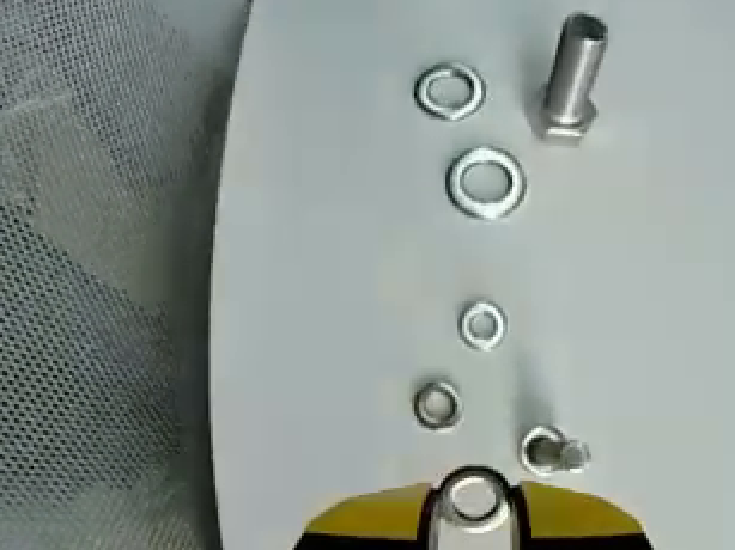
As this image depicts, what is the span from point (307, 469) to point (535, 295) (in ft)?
0.40

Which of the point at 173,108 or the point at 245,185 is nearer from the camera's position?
the point at 245,185

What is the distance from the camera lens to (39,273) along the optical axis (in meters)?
0.19

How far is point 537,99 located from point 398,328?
0.14 metres

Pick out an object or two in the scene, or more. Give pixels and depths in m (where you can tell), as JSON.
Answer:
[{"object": "small bolt", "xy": [551, 453]}, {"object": "short threaded stud", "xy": [573, 72], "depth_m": 0.184}, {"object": "washer", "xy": [475, 498]}]

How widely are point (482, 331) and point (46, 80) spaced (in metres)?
0.23

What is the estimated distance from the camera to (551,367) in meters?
0.20

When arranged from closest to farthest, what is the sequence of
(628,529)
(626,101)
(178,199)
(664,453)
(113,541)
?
(628,529), (664,453), (113,541), (626,101), (178,199)

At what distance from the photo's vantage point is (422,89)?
0.806 ft

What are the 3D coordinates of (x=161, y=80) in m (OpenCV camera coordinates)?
(-0.125, -0.112, 0.267)

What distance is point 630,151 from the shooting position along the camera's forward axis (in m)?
0.22

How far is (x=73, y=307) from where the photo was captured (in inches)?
8.15

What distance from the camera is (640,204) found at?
0.685 feet

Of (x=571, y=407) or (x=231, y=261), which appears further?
(x=231, y=261)

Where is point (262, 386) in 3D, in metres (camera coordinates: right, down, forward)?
(-0.047, 0.048, 0.215)

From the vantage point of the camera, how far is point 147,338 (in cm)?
24.1

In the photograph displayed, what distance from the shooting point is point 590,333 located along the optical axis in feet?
0.64

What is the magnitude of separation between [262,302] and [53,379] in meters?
0.11
